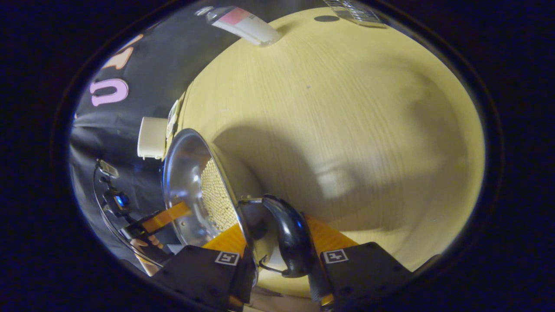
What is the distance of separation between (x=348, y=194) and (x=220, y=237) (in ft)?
0.397

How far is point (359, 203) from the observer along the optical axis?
111mm

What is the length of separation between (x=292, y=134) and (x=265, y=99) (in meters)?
0.075

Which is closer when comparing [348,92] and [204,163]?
[348,92]

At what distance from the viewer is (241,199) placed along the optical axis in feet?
0.314

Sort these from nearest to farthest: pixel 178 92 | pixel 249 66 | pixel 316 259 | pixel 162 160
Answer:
1. pixel 316 259
2. pixel 249 66
3. pixel 178 92
4. pixel 162 160

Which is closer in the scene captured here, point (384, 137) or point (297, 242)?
point (297, 242)

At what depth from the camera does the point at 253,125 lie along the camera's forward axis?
189mm

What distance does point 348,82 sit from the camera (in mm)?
116

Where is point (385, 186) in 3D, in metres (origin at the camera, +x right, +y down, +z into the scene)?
(0.099, 0.027, 0.098)

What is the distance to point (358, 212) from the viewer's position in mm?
110

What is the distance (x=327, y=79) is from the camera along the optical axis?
0.130m

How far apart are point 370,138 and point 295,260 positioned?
12.8cm

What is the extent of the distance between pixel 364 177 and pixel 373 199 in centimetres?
2.7

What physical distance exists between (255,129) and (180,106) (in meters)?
0.495

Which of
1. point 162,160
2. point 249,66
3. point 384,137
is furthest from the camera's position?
point 162,160

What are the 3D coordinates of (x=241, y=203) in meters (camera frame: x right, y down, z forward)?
(-0.026, 0.036, 0.093)

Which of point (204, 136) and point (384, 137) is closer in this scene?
point (384, 137)

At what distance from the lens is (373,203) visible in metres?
0.103

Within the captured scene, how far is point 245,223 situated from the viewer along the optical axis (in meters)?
0.087

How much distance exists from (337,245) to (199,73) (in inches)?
25.07

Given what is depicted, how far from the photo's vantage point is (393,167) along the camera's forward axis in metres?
0.094

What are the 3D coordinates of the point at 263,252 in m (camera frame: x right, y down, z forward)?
(-0.012, 0.087, 0.091)
